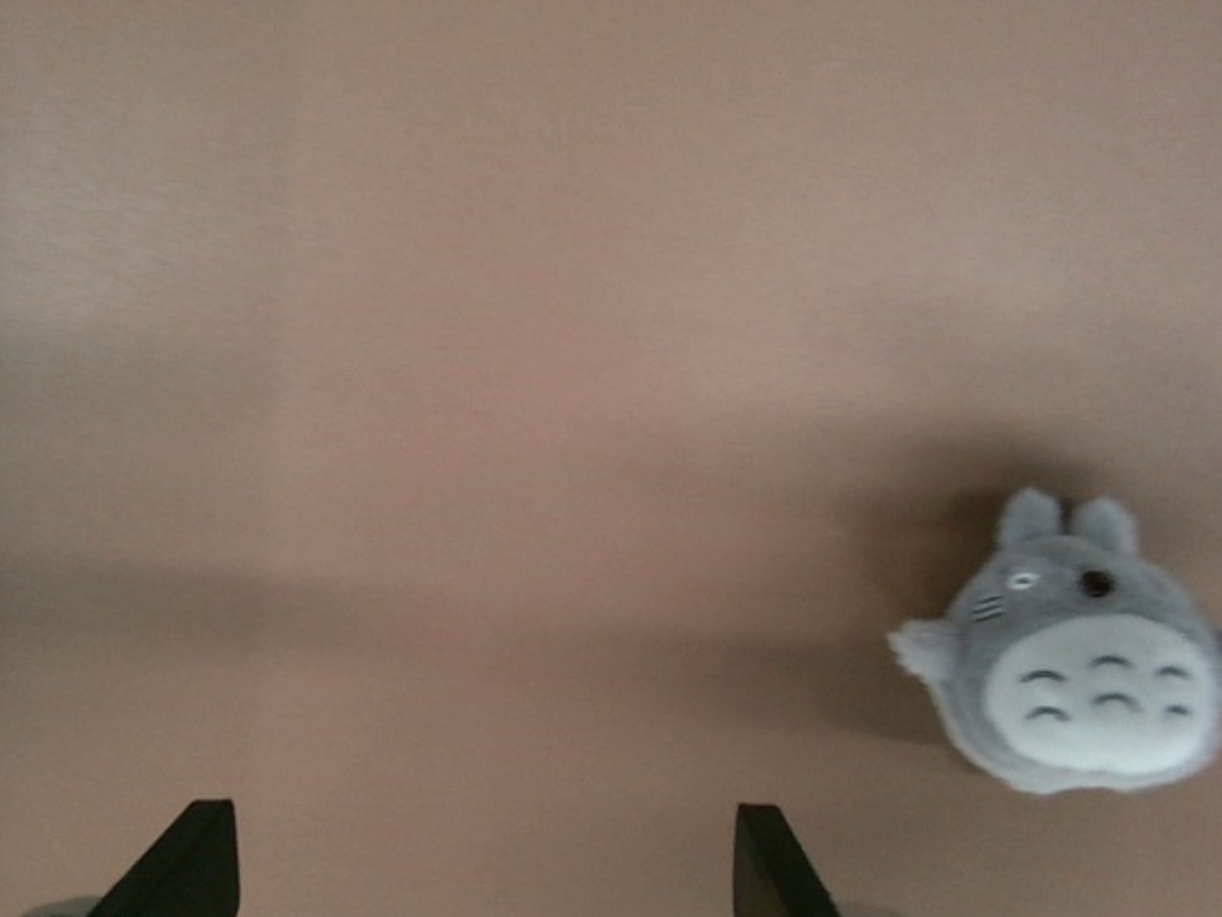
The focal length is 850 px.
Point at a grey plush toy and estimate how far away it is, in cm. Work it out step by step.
Location: (1077, 676)
Edge pixels: (960, 751), (1172, 580)
Size in the image = √((1172 − 960)² + (751 − 580)²) = 272 px
Actual size ≈ 9.4 cm
Distance = focal length × actual size ÷ size in the image = 850 × 9.4 ÷ 272 = 29.4 cm
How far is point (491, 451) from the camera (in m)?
0.315
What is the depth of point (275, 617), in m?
0.326
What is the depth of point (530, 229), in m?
0.298
